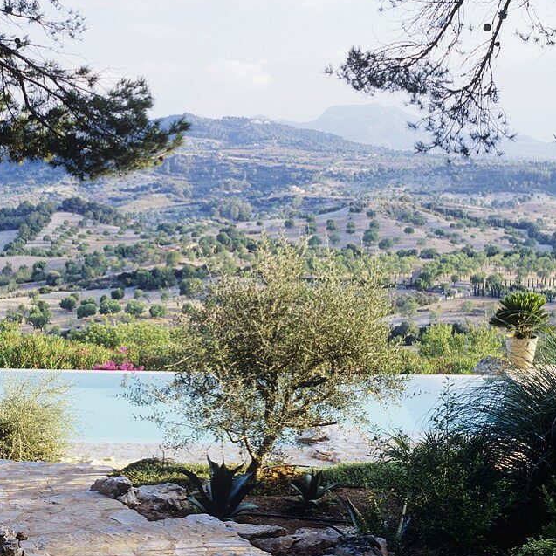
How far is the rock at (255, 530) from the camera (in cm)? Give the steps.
Edge pixels: (224, 524), (287, 531)
True size ≈ 40.2 cm
Apparent size = sqrt((287 - 224)^2 + (531 - 524)^2) = 63 px
Focal length ≈ 830 px
Distance from the camera = focal length * true size / apparent size = 830 * 40.2 / 63 = 529.6 cm
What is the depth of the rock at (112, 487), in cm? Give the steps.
Edge pixels: (91, 486), (132, 486)
True size ≈ 30.8 cm
Apparent size = 132 - 91 = 41 px
Distance from the camera = focal length * true size / apparent size = 830 * 30.8 / 41 = 623.5 cm
